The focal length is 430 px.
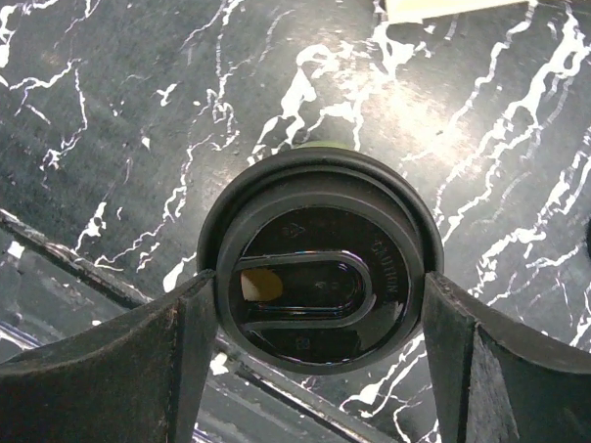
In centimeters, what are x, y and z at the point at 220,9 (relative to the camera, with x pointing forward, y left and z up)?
(27.2, 4.6, 13.2)

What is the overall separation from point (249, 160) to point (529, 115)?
196mm

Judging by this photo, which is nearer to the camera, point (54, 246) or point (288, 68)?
point (288, 68)

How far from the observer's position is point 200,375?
12.9 cm

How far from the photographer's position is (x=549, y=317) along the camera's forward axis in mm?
314

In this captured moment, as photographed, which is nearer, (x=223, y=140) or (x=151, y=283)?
(x=223, y=140)

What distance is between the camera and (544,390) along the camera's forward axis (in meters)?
0.057

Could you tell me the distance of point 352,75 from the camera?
27.8 cm

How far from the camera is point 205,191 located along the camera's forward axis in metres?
0.301

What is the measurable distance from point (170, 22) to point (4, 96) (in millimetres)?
117

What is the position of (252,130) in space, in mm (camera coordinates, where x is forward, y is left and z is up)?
(290, 27, 61)

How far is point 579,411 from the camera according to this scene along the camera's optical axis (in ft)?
0.161

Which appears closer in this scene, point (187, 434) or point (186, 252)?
point (187, 434)

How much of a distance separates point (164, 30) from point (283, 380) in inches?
10.37

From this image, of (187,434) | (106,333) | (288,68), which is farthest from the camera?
(288,68)

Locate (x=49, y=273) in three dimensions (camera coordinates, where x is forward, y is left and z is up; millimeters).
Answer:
(324, 176, -38)

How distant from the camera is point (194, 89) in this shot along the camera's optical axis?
28.5 cm

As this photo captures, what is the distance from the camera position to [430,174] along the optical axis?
29.1 centimetres

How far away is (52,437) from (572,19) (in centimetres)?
33.7

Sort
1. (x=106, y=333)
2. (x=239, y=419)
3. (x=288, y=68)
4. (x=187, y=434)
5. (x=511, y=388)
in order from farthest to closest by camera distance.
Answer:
(x=239, y=419) → (x=288, y=68) → (x=187, y=434) → (x=106, y=333) → (x=511, y=388)

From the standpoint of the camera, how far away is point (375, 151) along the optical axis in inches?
11.38

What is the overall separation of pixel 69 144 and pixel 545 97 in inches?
12.68

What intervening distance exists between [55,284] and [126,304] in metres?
0.052
